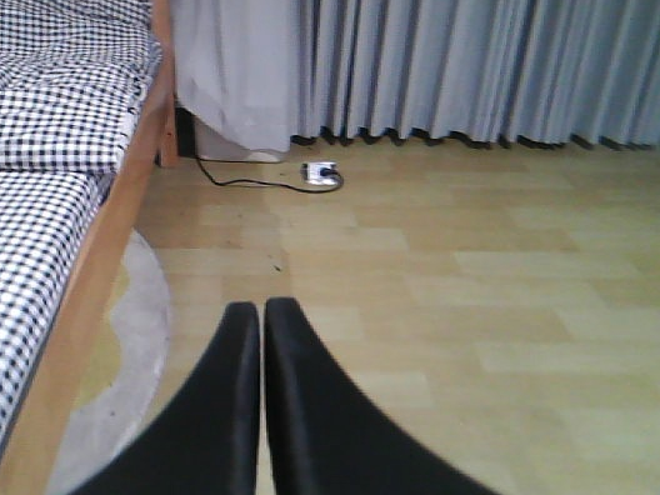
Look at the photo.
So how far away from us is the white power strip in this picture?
2.182 metres
